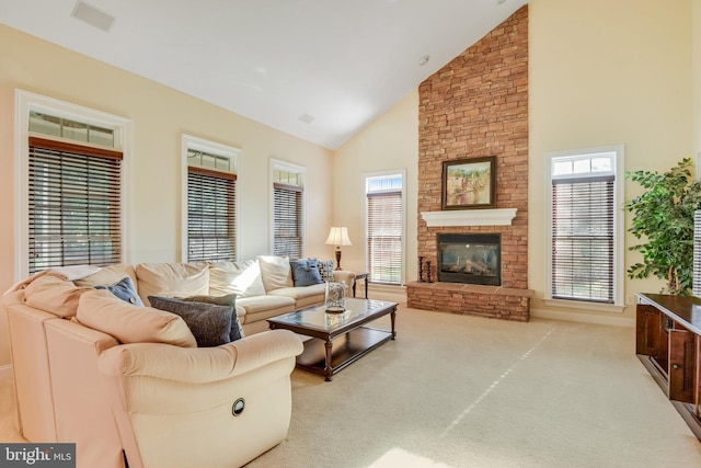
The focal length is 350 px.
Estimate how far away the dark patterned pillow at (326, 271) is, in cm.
549.2
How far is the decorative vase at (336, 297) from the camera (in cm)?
360.2
